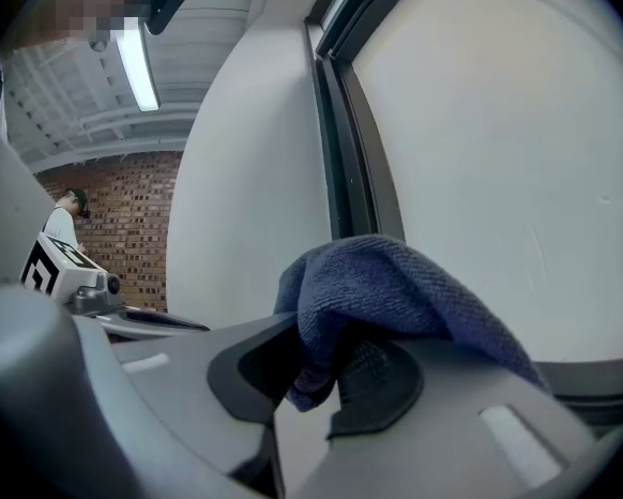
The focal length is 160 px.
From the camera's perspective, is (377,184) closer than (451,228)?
No

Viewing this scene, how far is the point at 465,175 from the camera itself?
146 millimetres

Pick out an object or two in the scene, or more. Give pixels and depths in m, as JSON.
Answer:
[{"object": "cloth", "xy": [389, 288], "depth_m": 0.077}, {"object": "frame post", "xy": [351, 169], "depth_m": 0.247}]

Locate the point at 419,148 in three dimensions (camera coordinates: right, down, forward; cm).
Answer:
(17.4, -16.2, 20.2)

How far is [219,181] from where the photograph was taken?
0.793ft

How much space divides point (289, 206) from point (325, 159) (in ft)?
0.44

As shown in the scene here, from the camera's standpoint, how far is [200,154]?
0.768ft

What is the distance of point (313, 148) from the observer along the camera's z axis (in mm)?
315

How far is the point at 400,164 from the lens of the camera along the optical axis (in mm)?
241

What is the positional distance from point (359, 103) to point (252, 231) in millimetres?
361

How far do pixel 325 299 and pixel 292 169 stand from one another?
28.1cm

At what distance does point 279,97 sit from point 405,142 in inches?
12.73

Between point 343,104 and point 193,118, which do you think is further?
point 193,118

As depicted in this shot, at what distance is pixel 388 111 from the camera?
0.24 m

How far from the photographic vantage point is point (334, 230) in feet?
0.95

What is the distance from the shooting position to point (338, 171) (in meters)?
0.28

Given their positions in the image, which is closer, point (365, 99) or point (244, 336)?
point (244, 336)

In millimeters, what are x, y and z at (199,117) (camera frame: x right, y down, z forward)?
(-238, -269, 237)
